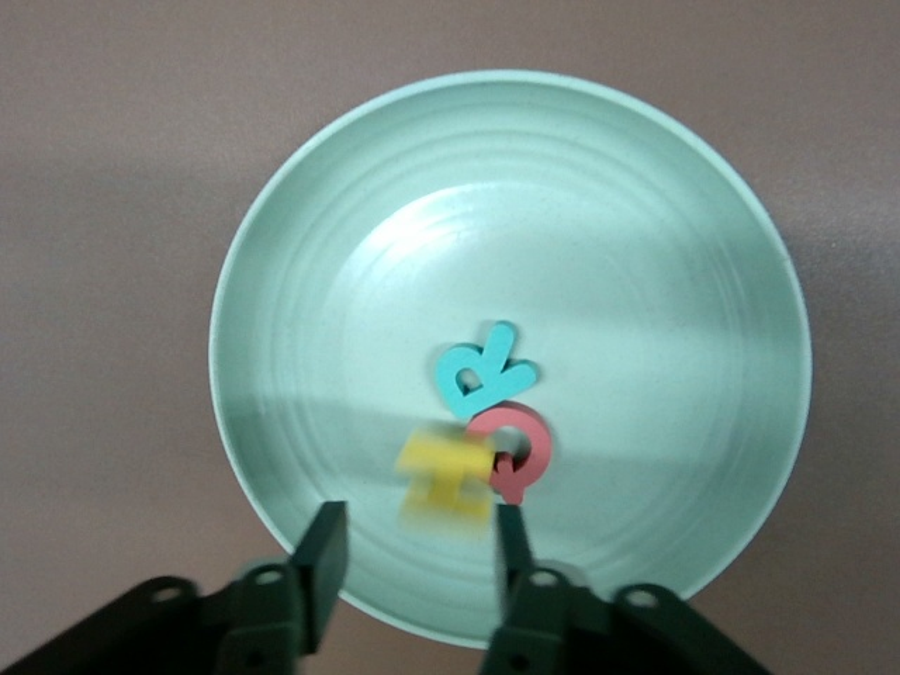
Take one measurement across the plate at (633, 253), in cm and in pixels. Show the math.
Actual size: about 19.6 cm
Opposite edges: (219, 422), (796, 279)
Apparent size = sqrt((796 - 219)^2 + (422 - 279)^2) = 594 px
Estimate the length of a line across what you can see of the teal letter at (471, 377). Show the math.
Actual size: about 2.9 cm
Opposite edges: (440, 394), (510, 356)
Apparent size = sqrt((510 - 440)^2 + (394 - 356)^2) = 80 px
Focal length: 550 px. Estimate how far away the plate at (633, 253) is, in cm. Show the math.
Distance from the camera = focal length * actual size / apparent size = 550 * 19.6 / 594 = 18.1 cm
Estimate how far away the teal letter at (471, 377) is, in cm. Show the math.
Distance from the camera = focal length * actual size / apparent size = 550 * 2.9 / 80 = 19.9 cm
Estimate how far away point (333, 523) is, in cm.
14.9
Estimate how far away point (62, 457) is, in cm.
24.1
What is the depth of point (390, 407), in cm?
21.0
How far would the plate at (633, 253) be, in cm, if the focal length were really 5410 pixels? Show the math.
Distance from the camera = focal length * actual size / apparent size = 5410 * 19.6 / 594 = 178.5 cm
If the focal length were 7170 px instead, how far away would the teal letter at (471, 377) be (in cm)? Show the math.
Distance from the camera = focal length * actual size / apparent size = 7170 * 2.9 / 80 = 259.9 cm
